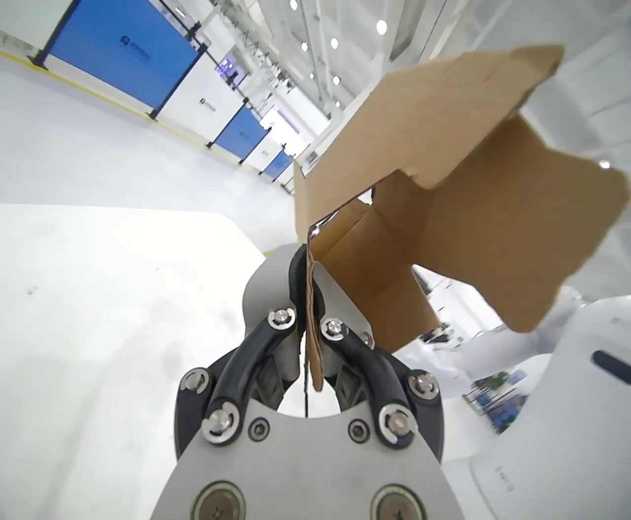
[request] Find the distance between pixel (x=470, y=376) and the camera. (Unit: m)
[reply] 0.514 m from the camera.
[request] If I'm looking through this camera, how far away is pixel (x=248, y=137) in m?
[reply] About 4.759 m.
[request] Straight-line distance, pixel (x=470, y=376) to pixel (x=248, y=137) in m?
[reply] Approximately 5.381 m.
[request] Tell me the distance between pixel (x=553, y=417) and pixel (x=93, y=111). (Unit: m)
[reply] About 3.373 m.
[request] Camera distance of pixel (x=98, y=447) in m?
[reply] The camera is 0.189 m from pixel (x=98, y=447).
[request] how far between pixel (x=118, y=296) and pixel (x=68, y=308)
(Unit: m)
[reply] Approximately 0.062 m.
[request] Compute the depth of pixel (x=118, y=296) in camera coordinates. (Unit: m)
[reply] It's about 0.309 m away.
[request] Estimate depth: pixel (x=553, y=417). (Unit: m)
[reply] Somewhere near 0.316 m.
